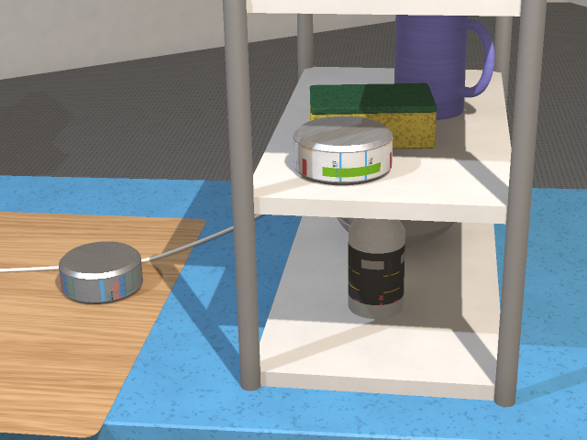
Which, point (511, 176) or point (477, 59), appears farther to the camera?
point (477, 59)

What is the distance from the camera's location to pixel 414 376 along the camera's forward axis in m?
0.913

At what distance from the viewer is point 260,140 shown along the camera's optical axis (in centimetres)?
348.7

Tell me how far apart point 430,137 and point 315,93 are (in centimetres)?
11.6

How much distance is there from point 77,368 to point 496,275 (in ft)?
1.418

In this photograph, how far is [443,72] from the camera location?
3.307ft

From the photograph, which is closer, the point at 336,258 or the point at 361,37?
the point at 336,258

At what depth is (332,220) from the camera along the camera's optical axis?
1220 mm

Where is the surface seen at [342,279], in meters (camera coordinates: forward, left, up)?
(1.084, -0.051, -0.061)

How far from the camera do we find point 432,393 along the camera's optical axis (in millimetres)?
909

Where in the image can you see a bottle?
(376, 268)

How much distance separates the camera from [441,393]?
2.977 ft

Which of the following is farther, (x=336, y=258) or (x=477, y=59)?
(x=477, y=59)

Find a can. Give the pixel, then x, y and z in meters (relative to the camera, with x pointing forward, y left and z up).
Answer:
(101,272), at (1.062, 0.194, -0.053)

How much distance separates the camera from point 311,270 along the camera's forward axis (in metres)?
1.102

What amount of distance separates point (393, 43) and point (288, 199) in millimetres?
3859

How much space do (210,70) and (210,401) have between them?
3.467 meters

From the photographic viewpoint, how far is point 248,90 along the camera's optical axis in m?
0.817

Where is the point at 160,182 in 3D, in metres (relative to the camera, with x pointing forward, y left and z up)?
(1.378, 0.175, 0.049)
